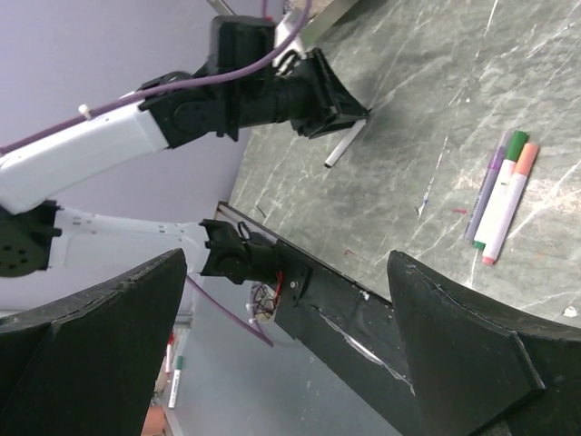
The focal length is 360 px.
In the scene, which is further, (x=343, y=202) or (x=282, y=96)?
(x=343, y=202)

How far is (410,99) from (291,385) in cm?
44.9

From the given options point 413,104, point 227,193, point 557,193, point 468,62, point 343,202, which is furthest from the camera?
point 227,193

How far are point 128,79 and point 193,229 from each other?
37.5 centimetres

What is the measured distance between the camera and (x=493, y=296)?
1.135 ft

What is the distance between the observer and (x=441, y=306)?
0.095 metres

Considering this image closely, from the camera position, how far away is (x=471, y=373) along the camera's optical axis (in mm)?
78

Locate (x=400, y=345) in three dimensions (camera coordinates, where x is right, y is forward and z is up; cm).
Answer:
(11.9, 41.0, -14.9)

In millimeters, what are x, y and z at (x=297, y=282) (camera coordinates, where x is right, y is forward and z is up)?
(0, 571, -105)

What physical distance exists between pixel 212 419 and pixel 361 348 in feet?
1.396

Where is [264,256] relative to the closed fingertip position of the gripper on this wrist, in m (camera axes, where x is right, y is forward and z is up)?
(-0.049, 0.448, -0.049)

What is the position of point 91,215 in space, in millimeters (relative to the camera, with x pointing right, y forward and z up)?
(-265, 455, 1)

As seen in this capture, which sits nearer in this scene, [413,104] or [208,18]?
[413,104]

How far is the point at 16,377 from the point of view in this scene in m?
0.062

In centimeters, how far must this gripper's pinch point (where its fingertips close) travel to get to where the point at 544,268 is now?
28.4

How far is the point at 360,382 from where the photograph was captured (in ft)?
1.450

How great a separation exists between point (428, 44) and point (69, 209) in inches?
20.17

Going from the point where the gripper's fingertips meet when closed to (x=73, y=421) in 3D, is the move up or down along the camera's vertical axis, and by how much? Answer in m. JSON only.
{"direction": "down", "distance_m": 0.028}

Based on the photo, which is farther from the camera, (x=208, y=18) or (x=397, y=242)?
(x=208, y=18)

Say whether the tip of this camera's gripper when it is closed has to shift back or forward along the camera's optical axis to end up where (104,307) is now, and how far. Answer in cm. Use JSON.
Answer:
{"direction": "back", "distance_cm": 6.0}

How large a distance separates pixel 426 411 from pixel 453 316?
39 mm

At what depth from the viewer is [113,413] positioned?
0.094 meters

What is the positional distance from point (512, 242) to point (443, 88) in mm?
208

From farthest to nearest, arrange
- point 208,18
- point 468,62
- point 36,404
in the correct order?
point 208,18, point 468,62, point 36,404

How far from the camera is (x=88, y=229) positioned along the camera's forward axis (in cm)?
43.8

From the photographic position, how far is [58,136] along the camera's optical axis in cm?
37.0

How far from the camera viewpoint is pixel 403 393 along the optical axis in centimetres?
39.4
